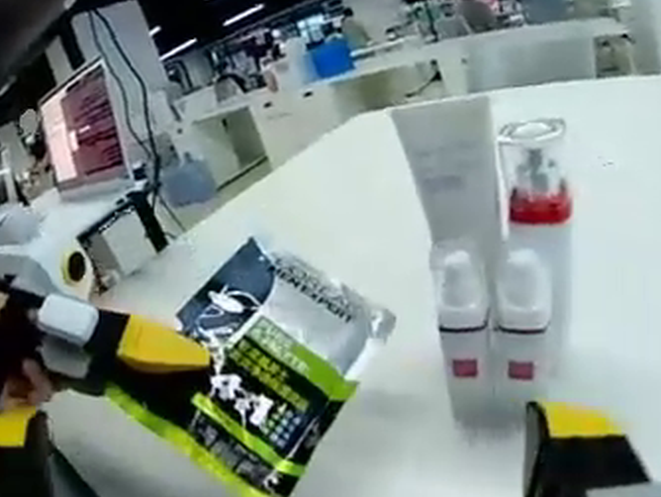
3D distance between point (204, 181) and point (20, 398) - 359.6cm.
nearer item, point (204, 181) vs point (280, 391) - Point (280, 391).
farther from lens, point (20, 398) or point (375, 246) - Point (375, 246).
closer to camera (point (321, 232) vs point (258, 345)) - Point (258, 345).
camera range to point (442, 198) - 24.3cm.
